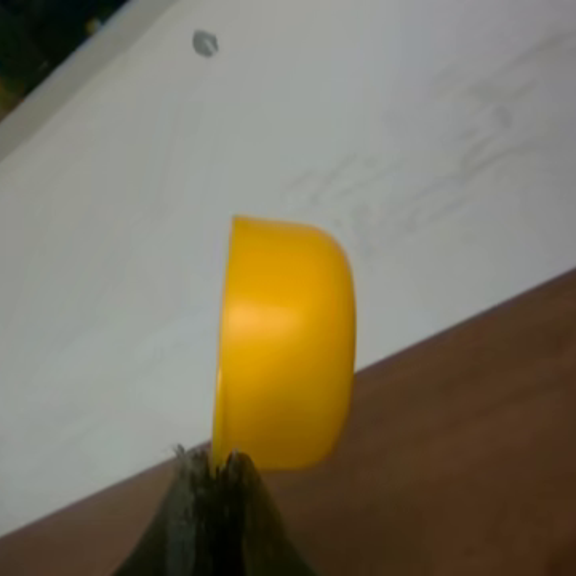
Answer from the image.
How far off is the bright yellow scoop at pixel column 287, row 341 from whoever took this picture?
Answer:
~11 cm
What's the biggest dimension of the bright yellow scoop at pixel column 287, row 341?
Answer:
~5 cm
